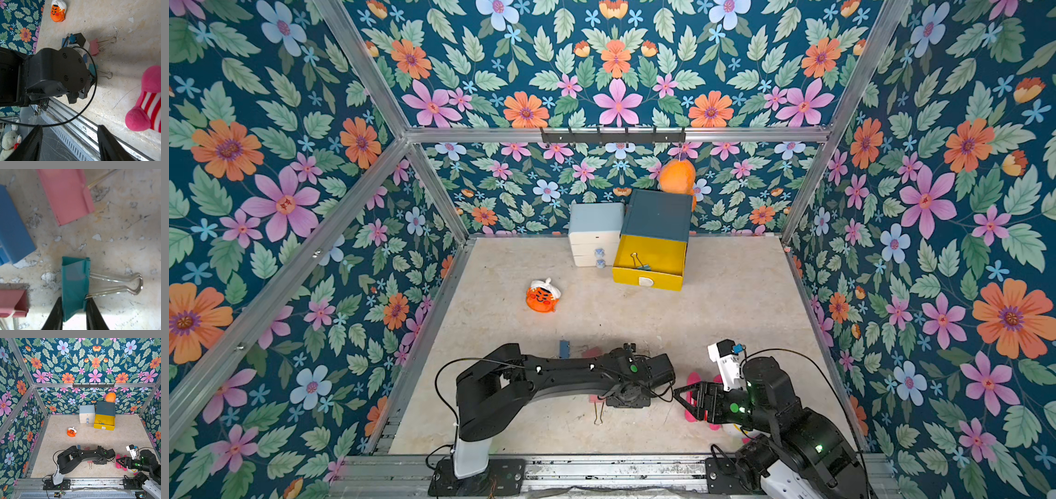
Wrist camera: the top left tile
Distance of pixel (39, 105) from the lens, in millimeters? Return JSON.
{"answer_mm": 503}

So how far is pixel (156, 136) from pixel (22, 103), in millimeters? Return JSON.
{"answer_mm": 264}

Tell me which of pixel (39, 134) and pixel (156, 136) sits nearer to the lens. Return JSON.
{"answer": "pixel (39, 134)"}

